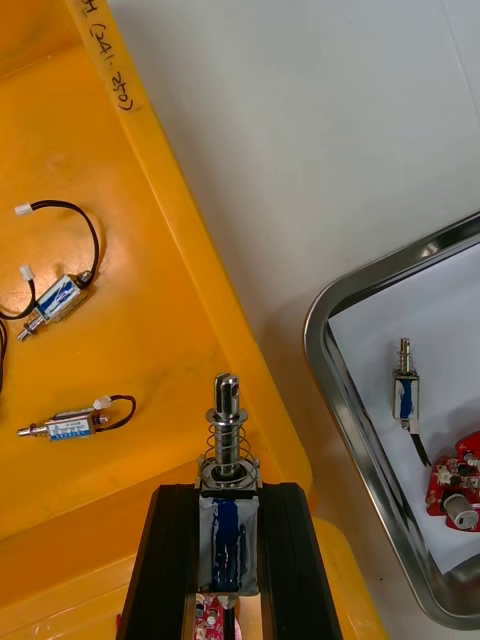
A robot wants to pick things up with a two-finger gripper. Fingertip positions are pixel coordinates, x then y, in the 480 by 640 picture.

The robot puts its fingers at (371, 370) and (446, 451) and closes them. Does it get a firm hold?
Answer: No

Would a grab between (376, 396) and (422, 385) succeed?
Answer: Yes

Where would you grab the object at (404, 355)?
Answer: [[373, 416], [426, 400]]

